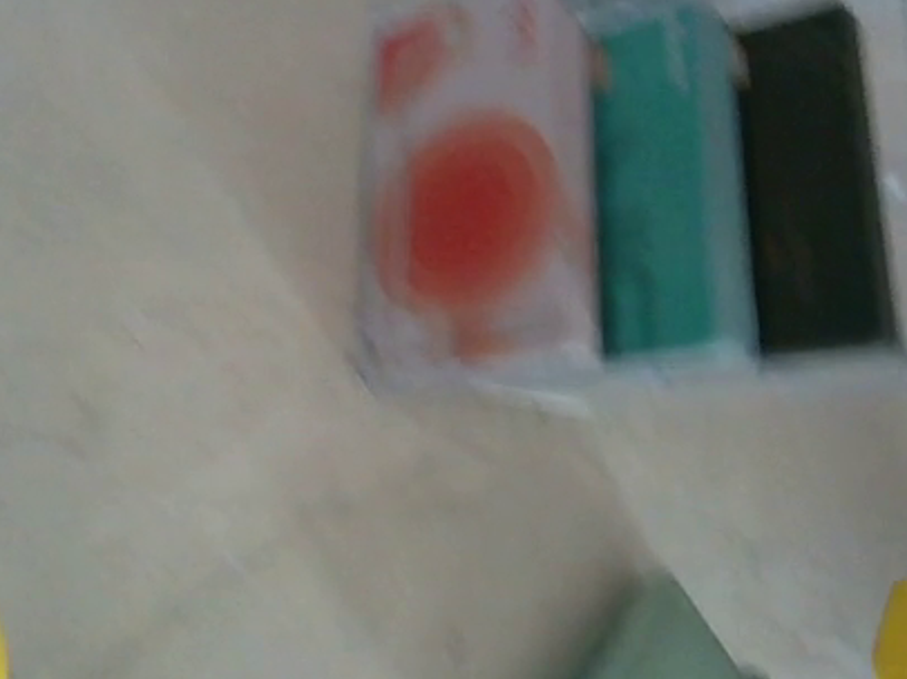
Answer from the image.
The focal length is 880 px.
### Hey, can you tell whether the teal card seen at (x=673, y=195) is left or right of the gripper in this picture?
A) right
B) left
A) right

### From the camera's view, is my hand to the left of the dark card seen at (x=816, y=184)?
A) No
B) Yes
B) Yes

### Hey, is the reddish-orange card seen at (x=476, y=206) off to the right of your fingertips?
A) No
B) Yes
B) Yes

